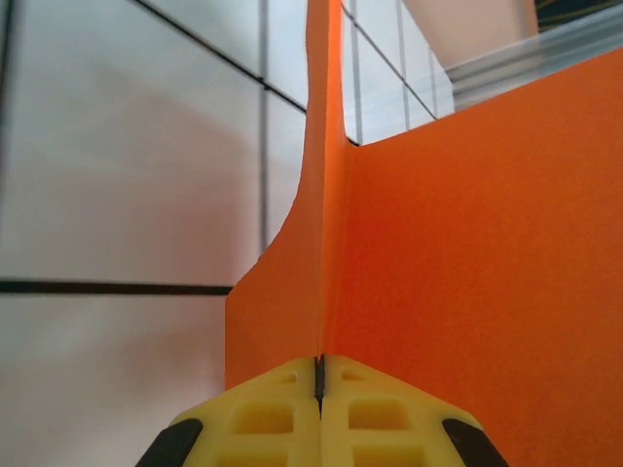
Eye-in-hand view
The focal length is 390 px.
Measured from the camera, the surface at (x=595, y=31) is 454mm away.
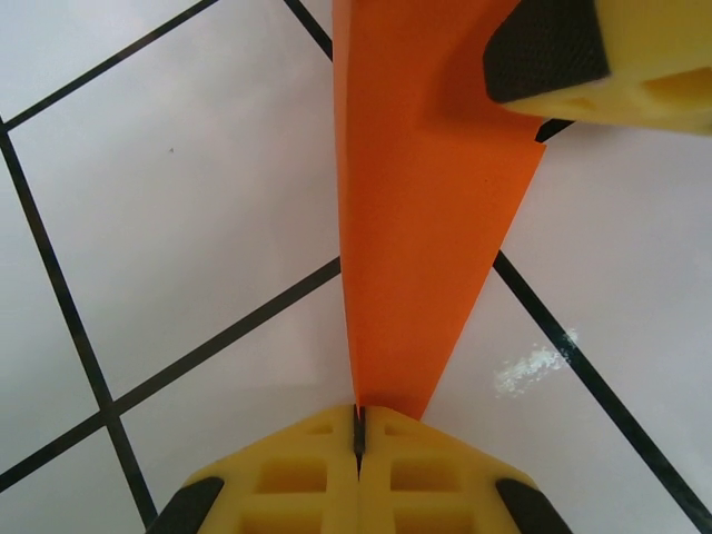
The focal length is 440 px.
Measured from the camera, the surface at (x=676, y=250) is 98mm away.
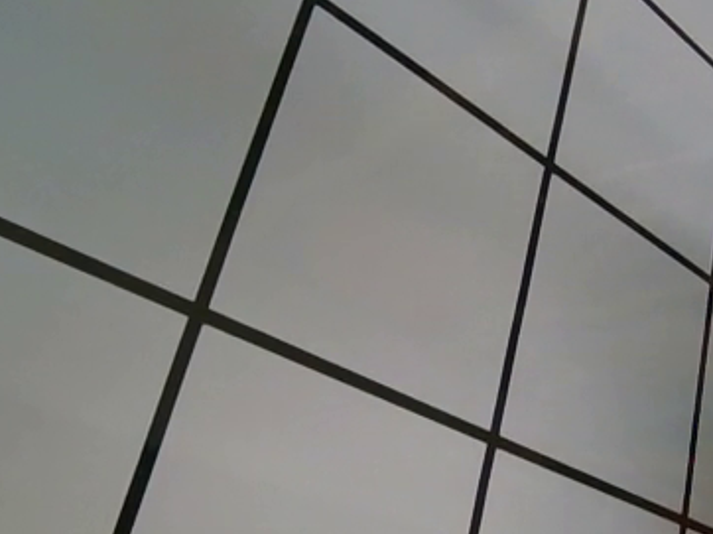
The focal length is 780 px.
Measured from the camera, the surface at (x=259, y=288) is 203mm away.
